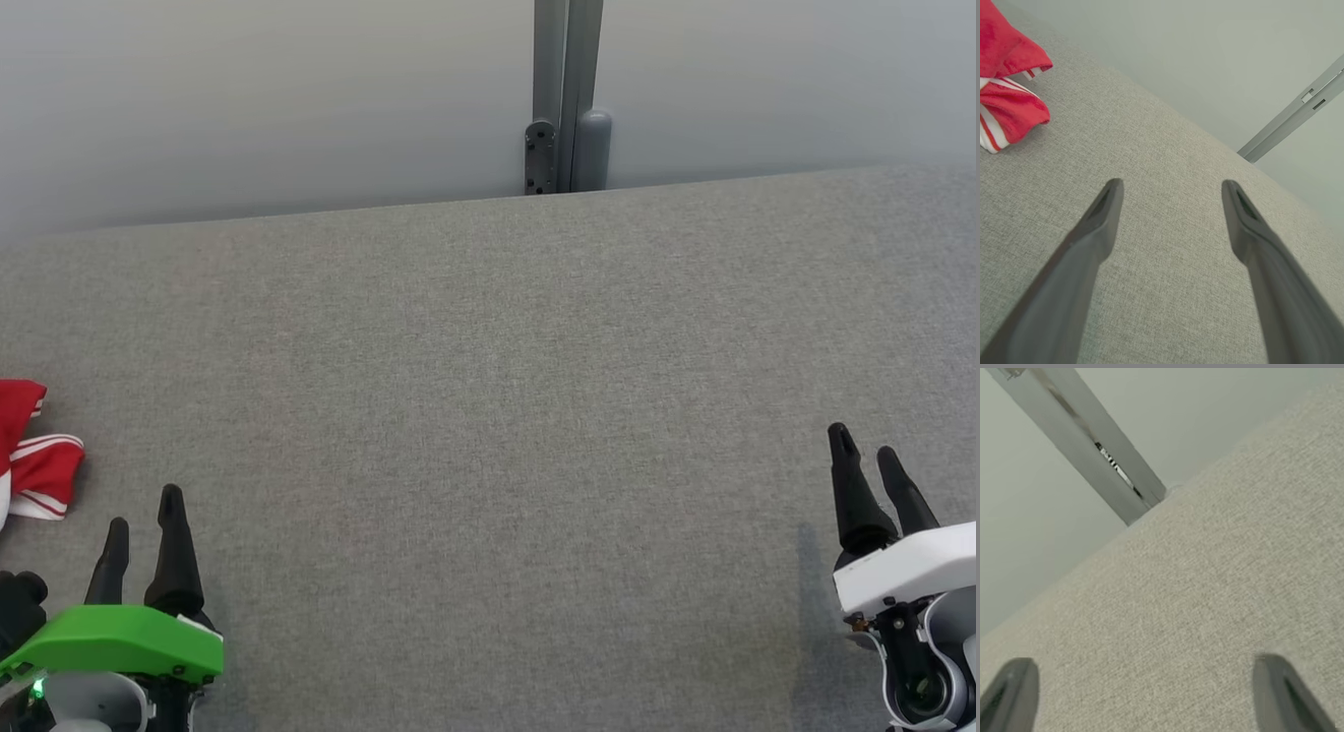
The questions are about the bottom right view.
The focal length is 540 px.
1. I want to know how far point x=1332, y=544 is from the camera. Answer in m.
0.256 metres.
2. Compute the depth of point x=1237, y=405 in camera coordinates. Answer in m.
0.692 metres.
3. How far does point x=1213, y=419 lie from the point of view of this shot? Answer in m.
0.697 metres.
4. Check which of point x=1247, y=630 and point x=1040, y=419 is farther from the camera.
Point x=1040, y=419.
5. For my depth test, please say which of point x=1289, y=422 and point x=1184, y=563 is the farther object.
Point x=1289, y=422.
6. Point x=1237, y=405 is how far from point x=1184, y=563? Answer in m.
0.418 metres.
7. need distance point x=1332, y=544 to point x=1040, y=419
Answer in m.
0.492 metres.
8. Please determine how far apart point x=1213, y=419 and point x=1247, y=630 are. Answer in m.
0.490 metres.
